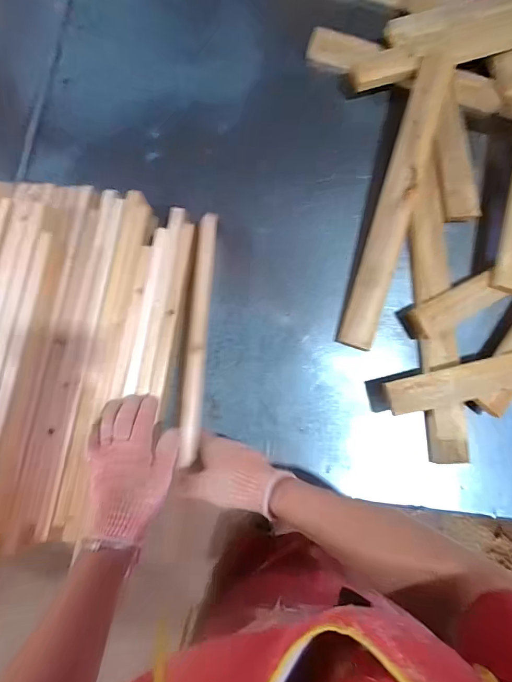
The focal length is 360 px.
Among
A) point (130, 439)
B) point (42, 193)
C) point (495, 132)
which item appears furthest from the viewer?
point (495, 132)

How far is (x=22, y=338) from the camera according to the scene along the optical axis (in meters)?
0.492

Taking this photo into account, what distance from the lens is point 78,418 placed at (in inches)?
20.24

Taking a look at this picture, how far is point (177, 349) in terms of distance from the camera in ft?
1.868

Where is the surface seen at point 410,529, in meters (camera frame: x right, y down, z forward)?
(0.145, 0.177, 0.339)

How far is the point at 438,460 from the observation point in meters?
0.553

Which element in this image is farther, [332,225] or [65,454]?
[332,225]

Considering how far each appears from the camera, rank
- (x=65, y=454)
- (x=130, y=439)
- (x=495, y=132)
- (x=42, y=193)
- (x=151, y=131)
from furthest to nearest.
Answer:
1. (x=495, y=132)
2. (x=151, y=131)
3. (x=42, y=193)
4. (x=65, y=454)
5. (x=130, y=439)

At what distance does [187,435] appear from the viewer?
1.654 feet

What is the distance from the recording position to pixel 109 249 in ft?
1.834

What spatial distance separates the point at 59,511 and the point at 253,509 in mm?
285

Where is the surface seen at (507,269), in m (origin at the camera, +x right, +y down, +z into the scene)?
(0.399, -0.113, 0.572)

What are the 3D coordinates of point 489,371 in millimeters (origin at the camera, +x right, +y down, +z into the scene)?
(351, 45, 544)

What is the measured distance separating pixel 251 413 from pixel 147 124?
564mm

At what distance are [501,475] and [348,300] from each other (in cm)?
36.1

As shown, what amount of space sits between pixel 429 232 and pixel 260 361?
13.65 inches

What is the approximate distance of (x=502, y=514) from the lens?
21.90 inches

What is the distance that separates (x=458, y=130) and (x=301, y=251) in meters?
0.357

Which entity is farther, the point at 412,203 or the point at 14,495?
the point at 412,203

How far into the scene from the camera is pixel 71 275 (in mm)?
551

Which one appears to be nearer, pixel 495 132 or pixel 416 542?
pixel 416 542

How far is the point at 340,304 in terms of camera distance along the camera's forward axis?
1.964ft

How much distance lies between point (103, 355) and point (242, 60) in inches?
24.00
